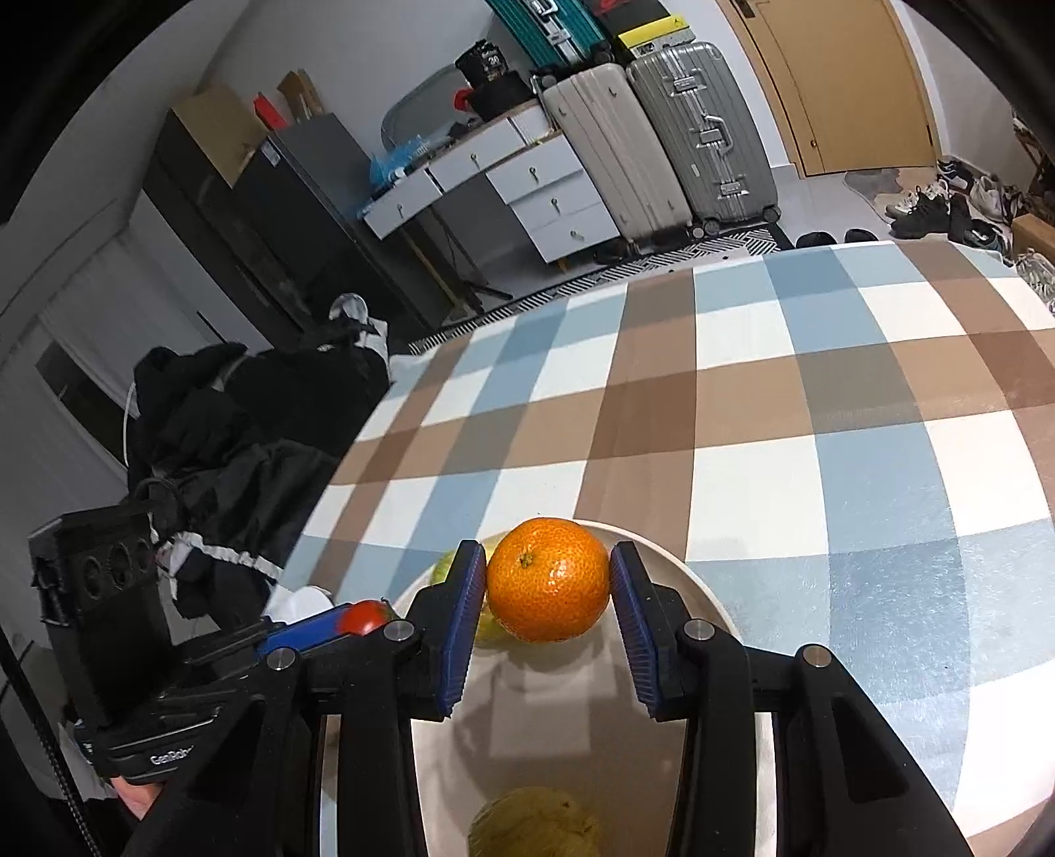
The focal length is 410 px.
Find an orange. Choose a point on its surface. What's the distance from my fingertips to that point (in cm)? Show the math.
Where the fingertips would meet: at (549, 566), depth ≈ 12.9 cm
Orange: at (546, 581), depth ≈ 11.6 cm
Forward = object depth - fingertip depth = 11.6 - 12.9 = -1.3 cm
Right of the fingertips ≈ -0.1 cm
Down from the fingertips ≈ 0.1 cm
Total distance = √(forward² + right² + down²) = √((-1.3)² + (-0.1)² + 0.1²) = 1.3 cm
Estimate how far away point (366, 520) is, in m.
0.34
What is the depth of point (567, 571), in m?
0.12
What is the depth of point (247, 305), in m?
2.17
